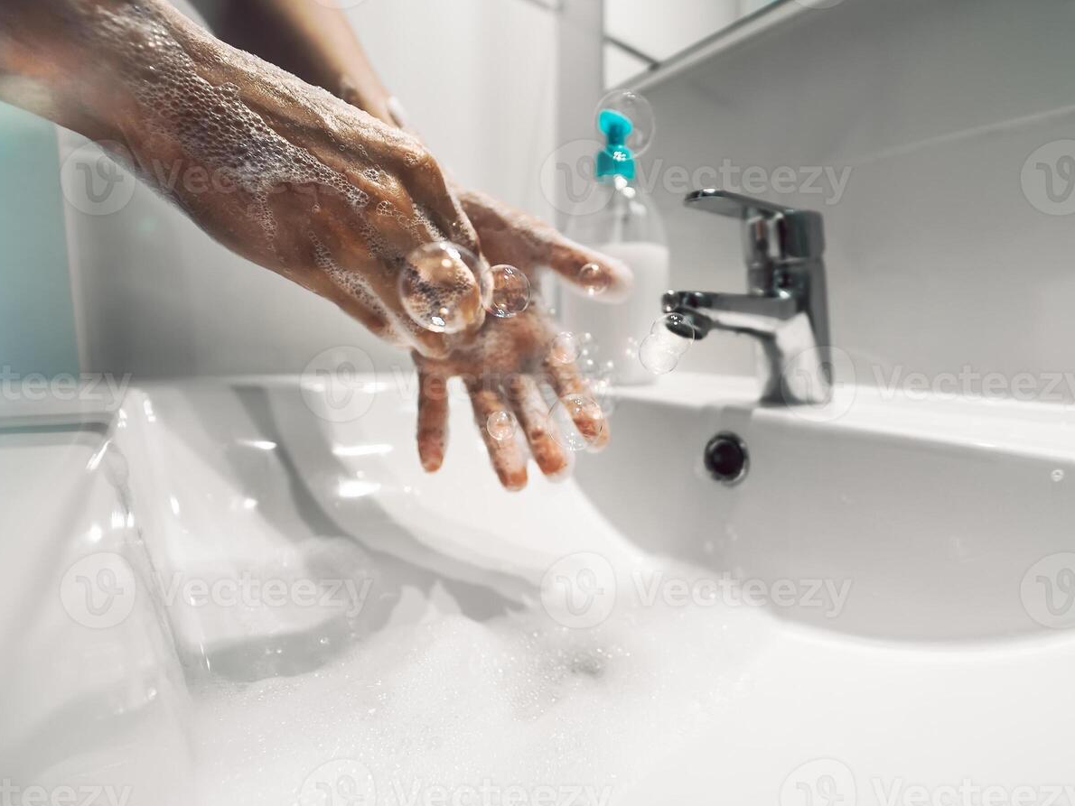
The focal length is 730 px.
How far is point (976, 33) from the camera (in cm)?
37.2
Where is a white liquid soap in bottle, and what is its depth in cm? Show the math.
Position in the image: (623, 242)
Edge pixels: (621, 383), (623, 94)
Size in pixels = sqrt((623 - 621)^2 + (383 - 94)^2) = 289 px
True size: about 19.0 cm
Distance from the camera = focal length * true size / size in pixels = 730 * 19.0 / 289 = 48.0 cm
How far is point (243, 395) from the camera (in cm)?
39.4
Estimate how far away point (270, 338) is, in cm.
47.3
